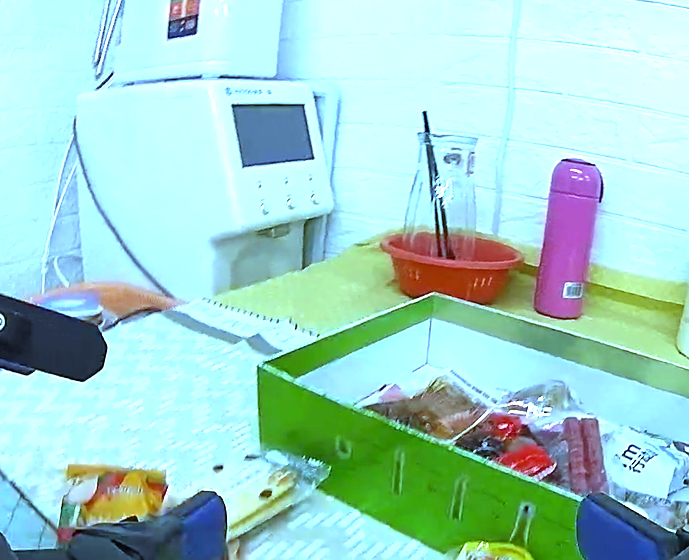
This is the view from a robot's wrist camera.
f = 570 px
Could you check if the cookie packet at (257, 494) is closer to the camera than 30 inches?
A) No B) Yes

B

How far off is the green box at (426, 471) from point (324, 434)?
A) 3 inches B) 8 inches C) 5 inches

A

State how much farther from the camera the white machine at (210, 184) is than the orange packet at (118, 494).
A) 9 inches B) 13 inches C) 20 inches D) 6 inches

C

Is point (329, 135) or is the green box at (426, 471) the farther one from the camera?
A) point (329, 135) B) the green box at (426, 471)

A

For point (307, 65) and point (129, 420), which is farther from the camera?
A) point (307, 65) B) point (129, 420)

A

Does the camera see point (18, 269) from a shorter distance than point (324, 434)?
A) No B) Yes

A

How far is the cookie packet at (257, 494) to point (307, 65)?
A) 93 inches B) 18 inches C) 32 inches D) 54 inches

C

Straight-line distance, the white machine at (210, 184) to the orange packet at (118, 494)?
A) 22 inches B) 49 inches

A

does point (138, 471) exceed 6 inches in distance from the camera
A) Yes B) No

A

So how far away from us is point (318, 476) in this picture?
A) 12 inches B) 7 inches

A

